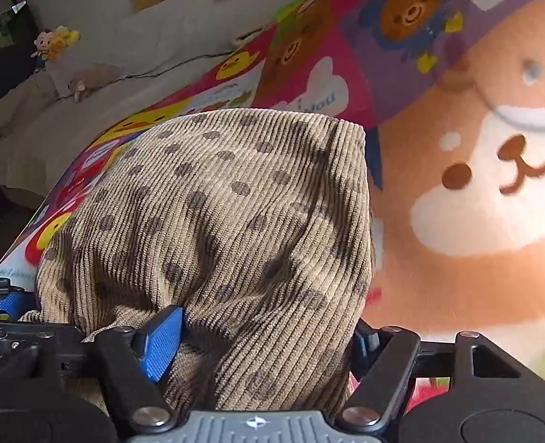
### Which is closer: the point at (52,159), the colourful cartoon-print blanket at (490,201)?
The colourful cartoon-print blanket at (490,201).

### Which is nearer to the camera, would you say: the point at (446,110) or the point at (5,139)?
The point at (446,110).

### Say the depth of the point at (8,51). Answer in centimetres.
About 167.0 centimetres.

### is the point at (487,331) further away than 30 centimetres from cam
No.

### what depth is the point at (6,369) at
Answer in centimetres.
About 6.1 centimetres.

